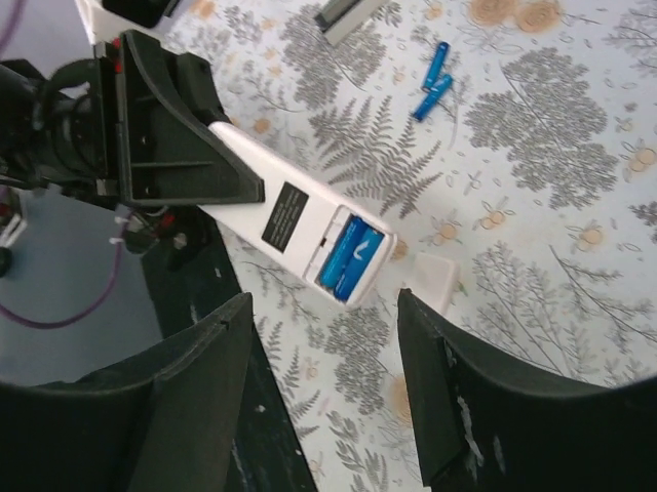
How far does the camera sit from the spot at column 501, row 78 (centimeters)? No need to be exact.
From where the picture was taken, the spot at column 501, row 78 is about 32 centimetres away.
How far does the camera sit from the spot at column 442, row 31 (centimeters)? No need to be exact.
From where the picture was taken, the spot at column 442, row 31 is about 35 centimetres away.
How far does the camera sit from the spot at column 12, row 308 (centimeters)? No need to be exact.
From where the picture was taken, the spot at column 12, row 308 is about 66 centimetres away.
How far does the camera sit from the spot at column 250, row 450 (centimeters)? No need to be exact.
From where the picture was taken, the spot at column 250, row 450 is about 36 centimetres away.
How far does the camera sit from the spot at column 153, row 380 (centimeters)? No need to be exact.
From where the picture was taken, the spot at column 153, row 380 is about 7 centimetres away.
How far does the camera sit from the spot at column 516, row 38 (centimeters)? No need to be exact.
From where the picture was taken, the spot at column 516, row 38 is about 32 centimetres away.
